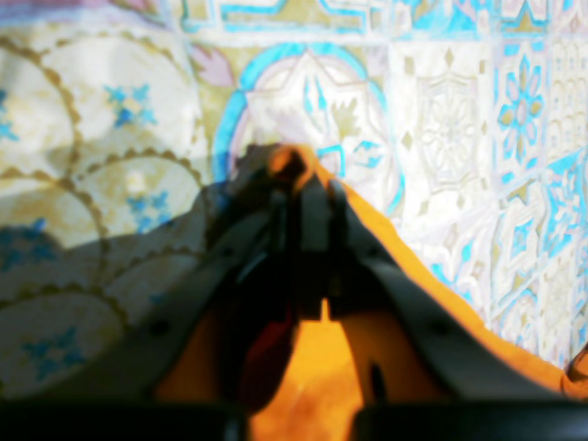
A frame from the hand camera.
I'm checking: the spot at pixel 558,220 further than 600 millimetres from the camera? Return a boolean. false
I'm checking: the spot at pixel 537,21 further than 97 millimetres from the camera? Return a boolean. true
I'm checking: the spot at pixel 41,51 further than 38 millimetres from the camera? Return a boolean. true
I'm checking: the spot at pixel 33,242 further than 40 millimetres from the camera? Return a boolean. true
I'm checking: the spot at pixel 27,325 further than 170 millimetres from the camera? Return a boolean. false
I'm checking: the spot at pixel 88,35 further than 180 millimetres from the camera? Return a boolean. false
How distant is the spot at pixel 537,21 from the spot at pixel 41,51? 279 millimetres
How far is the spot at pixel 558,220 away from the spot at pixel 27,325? 353 millimetres
